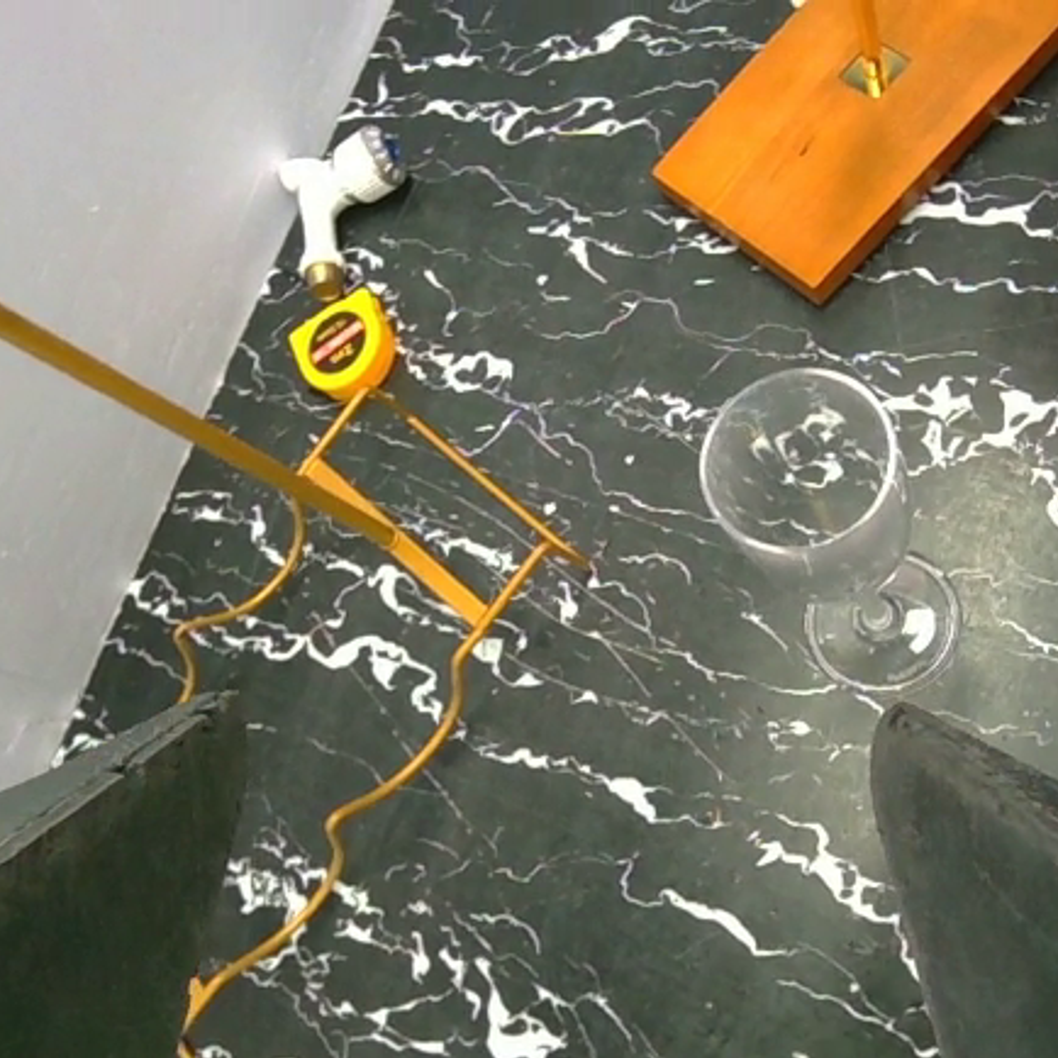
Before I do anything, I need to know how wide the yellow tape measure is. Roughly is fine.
I'd put it at 6 centimeters.

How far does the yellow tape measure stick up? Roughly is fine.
It stands 2 centimeters high.

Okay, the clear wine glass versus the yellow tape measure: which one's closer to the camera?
The clear wine glass is nearer the lens.

